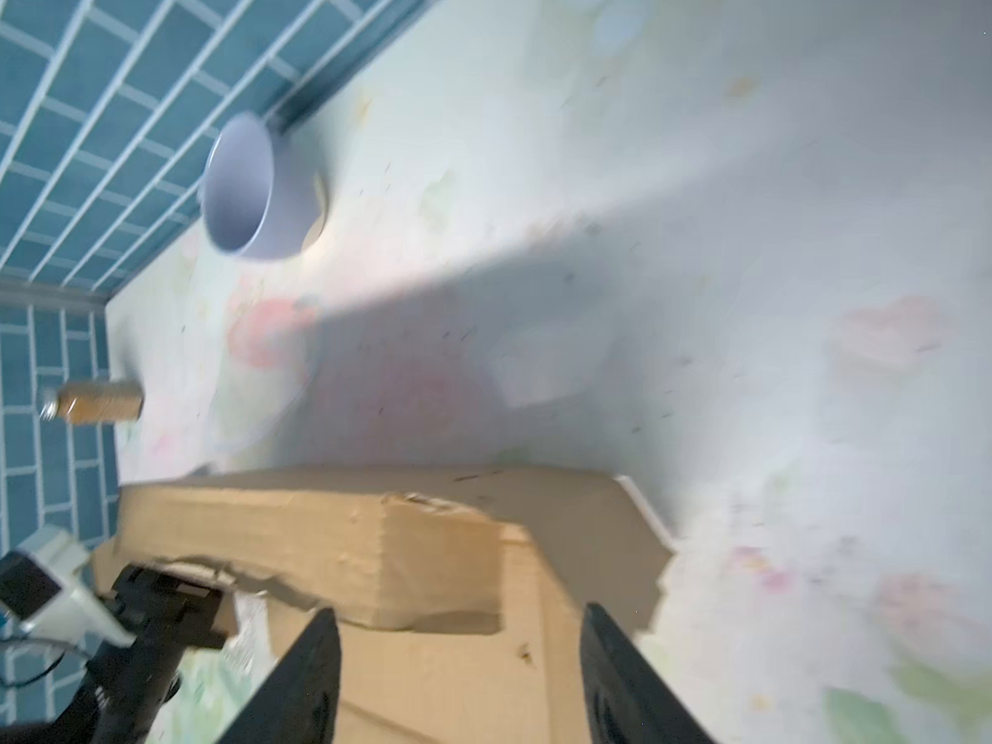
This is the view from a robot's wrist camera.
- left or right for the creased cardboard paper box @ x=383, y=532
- I'd say left.
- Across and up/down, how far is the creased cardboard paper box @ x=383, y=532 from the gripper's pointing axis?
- Shift 2.6 centimeters to the left and 3.5 centimeters down.
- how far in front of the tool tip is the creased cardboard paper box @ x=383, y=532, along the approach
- Roughly 6.3 centimeters.
